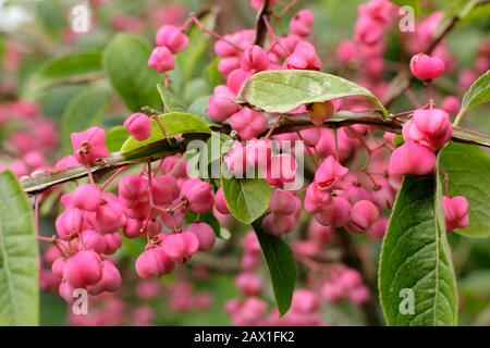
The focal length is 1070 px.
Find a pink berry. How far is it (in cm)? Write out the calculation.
Position in the image: (429, 128)
Opposite edges: (403, 128), (452, 127)
Size in the image = √((452 − 403)² + (128 − 127)²) = 49 px
Physical size ≈ 1.5 cm
Depth = focal length × physical size ÷ size in the image = 1070 × 1.5 ÷ 49 = 32.8 cm
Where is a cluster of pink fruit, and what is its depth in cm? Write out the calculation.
Position in the image: (129, 219)
Opposite edges: (59, 247), (209, 186)
Size in the image = √((209 − 59)² + (247 − 186)²) = 162 px
Physical size ≈ 5.2 cm
Depth = focal length × physical size ÷ size in the image = 1070 × 5.2 ÷ 162 = 34.3 cm
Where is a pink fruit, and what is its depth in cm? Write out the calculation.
Position in the image: (154, 263)
Opposite edges: (135, 266), (172, 261)
Size in the image = √((172 − 135)² + (266 − 261)²) = 37 px
Physical size ≈ 1.2 cm
Depth = focal length × physical size ÷ size in the image = 1070 × 1.2 ÷ 37 = 34.7 cm
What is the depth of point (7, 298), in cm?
29.9
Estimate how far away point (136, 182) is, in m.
0.342
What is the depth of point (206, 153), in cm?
34.4
